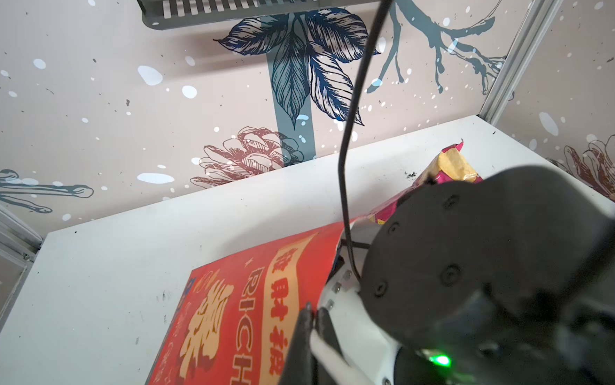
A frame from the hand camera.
**The point at [577, 61] closer than 100cm to the lens? Answer yes or no.**
Yes.

**So how far away from us is the point at [196, 106] in this picture? Use a full sentence.**
The point at [196, 106] has a depth from the camera of 45.4cm.

**i need the depth for the point at [226, 186]
Use a full sentence.**
The point at [226, 186] lies at roughly 55.6cm from the camera.

**Distance from camera: which is greater, the point at [486, 87] or the point at [137, 151]? Use a full sentence.**
Comparing the point at [486, 87] with the point at [137, 151], the object at greater depth is the point at [486, 87].

**Let me know the depth of the point at [106, 0]. Use a full sentence.**
Along the camera's viewing axis, the point at [106, 0] is 32.5cm out.

**depth of the point at [514, 262]
Use a full sentence.**
Looking through the camera, the point at [514, 262] is about 5.7cm away.

**Can you estimate how far the point at [514, 262] is from the point at [486, 87]? Use a full sentence.**
From the point at [486, 87] to the point at [514, 262] it is 82.7cm.

